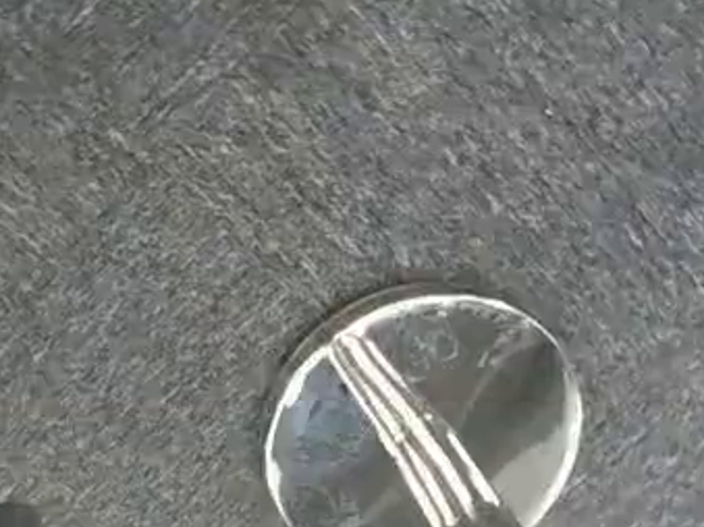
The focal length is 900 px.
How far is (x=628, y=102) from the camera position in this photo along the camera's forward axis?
75.4 cm

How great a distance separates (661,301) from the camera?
81.7 cm

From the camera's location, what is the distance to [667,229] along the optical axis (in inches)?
31.40

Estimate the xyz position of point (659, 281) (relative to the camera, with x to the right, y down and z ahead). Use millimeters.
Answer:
(243, 17, 811)

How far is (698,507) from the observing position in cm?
89.7

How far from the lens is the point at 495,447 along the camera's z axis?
823 mm

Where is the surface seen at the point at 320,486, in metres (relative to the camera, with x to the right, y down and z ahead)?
(-0.029, 0.202, 0.816)

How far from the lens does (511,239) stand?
76.2 cm

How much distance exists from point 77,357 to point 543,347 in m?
0.40

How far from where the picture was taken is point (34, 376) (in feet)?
2.58

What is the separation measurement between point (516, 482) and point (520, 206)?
0.824 ft

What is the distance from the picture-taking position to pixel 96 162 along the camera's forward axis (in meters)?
0.75

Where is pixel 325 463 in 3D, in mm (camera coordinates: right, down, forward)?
(-25, 179, 808)

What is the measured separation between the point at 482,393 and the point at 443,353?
2.12 inches

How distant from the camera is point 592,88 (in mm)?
742
